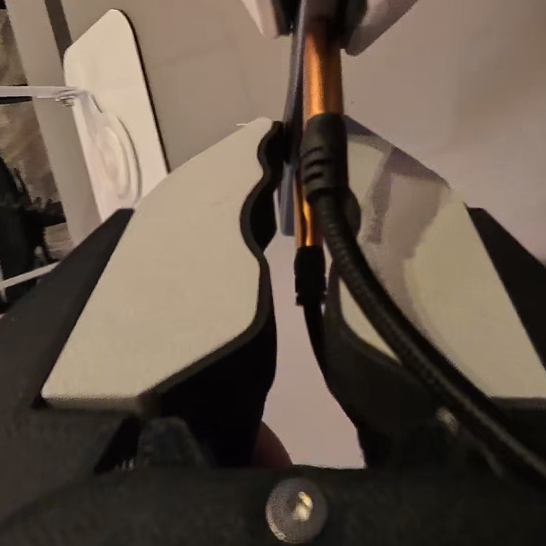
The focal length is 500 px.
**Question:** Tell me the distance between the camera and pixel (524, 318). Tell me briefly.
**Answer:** Looks like 0.074 metres.

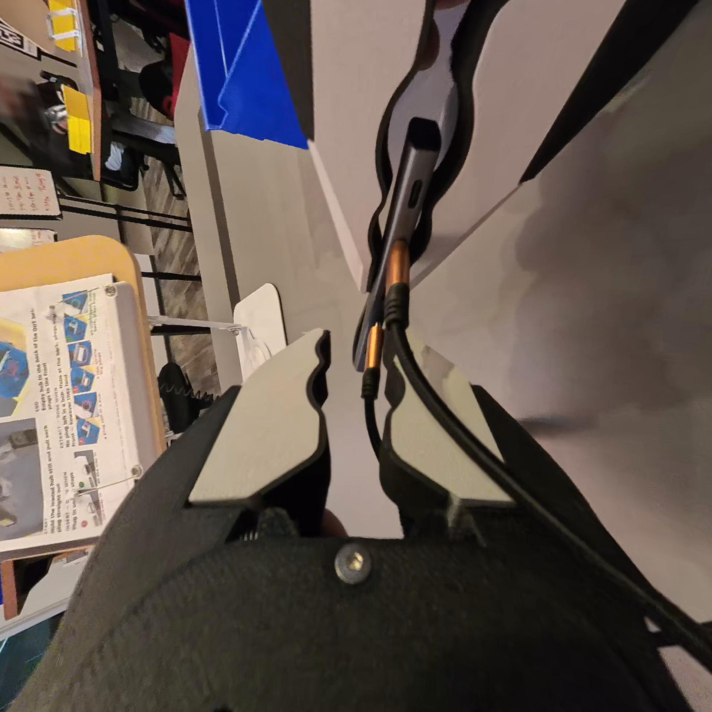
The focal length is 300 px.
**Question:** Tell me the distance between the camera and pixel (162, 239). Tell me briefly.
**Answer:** Looks like 3.868 metres.

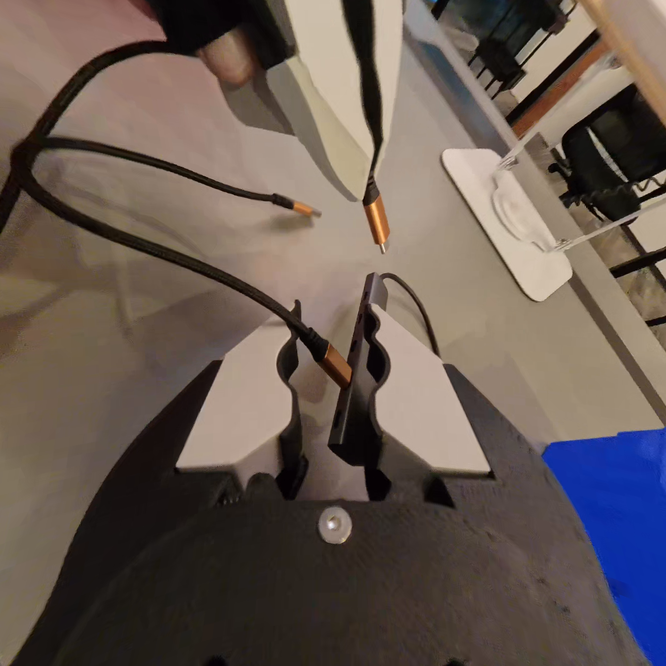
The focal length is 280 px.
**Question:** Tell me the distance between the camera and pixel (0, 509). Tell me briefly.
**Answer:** Looks like 0.101 metres.

